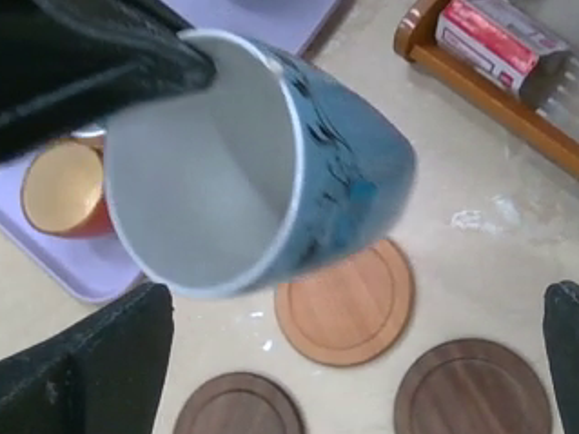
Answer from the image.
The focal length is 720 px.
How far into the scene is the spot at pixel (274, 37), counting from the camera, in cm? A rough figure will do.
Somewhere near 52 centimetres.
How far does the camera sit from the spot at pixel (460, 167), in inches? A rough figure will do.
Approximately 18 inches.
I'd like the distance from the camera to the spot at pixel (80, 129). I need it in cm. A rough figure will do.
That's 22 centimetres.
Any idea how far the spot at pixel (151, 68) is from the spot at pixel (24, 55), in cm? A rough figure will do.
I get 4 centimetres.
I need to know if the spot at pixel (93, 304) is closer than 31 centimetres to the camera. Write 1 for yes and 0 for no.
0
